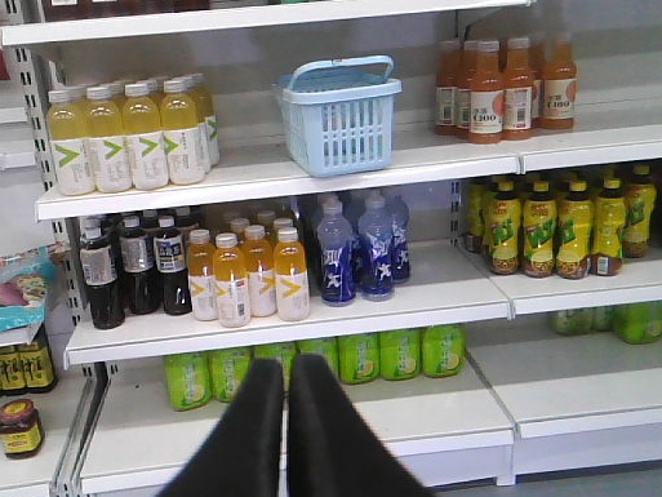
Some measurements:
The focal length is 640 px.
The estimated depth of point (18, 487) from the camera is 1.21 metres.
In this photo, of point (585, 75) and point (524, 137), the one closer to the camera is point (524, 137).
The estimated depth of point (320, 431) from the camera is 0.09 metres.
The depth at point (488, 48) is 1.25 metres.
The distance from the camera to point (192, 285) is 1.26 metres.
Straight-line distance, point (585, 75) to point (18, 487): 1.51 metres.
The z-distance from the camera to point (298, 260) is 1.23 metres.
